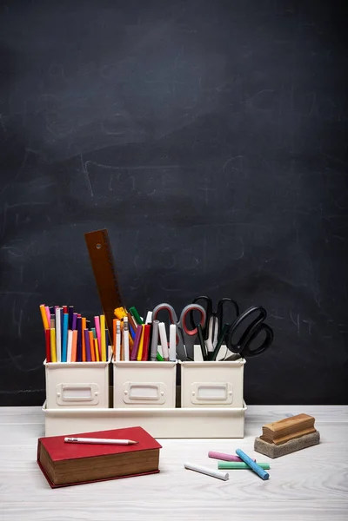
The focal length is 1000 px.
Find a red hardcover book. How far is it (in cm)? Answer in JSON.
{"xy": [97, 457], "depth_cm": 149.7}
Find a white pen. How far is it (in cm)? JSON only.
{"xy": [100, 440], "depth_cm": 154.6}
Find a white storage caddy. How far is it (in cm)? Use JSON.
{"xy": [159, 403], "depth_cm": 169.5}
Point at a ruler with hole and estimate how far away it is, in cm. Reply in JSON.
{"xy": [104, 273], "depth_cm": 173.3}
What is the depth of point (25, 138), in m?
1.893
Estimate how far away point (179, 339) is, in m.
1.733
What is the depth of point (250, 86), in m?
1.917
